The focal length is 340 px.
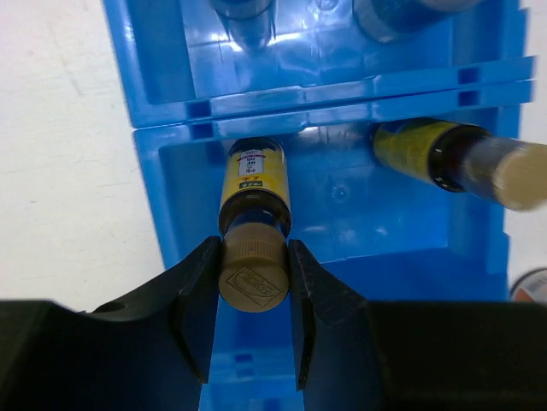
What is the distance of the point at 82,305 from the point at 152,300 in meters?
0.304

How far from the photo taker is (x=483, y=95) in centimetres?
16.5

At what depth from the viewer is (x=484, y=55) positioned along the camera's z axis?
226 mm

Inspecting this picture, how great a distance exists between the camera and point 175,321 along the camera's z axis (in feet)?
0.257

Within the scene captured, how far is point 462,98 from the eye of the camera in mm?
166

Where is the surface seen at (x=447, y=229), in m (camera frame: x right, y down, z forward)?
(0.161, 0.018, 0.298)

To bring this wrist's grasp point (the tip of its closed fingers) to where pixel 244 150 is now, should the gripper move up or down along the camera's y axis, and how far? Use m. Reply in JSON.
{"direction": "up", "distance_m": 0.052}

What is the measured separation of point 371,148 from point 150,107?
184 millimetres

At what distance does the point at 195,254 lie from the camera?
11.9 centimetres

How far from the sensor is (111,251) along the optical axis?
1.024 ft

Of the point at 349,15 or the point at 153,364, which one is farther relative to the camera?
the point at 349,15

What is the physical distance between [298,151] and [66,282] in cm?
25.4

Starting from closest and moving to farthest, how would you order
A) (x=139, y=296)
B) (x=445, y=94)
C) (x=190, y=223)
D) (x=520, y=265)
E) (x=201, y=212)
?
(x=139, y=296) < (x=445, y=94) < (x=190, y=223) < (x=201, y=212) < (x=520, y=265)

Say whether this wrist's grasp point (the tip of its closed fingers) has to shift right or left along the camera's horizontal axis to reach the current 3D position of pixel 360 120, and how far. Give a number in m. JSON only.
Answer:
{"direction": "right", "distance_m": 0.053}

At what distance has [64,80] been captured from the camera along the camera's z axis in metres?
0.269

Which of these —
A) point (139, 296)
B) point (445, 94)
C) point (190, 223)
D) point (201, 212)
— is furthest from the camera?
point (201, 212)

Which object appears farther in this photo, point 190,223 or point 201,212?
point 201,212

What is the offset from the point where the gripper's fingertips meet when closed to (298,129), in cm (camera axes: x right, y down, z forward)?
(2.2, -5.7, 2.3)

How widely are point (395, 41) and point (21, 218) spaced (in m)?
0.352

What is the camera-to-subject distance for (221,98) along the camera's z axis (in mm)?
167

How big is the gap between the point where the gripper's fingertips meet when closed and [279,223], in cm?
1.6

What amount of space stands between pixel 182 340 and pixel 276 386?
15.8 cm

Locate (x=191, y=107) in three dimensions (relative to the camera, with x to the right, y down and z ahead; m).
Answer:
(-0.038, -0.051, 0.168)

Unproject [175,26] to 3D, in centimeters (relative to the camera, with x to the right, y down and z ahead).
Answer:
(-6.4, -12.7, 23.4)

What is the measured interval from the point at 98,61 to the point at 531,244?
408mm

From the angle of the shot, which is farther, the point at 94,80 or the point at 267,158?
the point at 94,80

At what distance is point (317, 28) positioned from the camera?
0.255 m
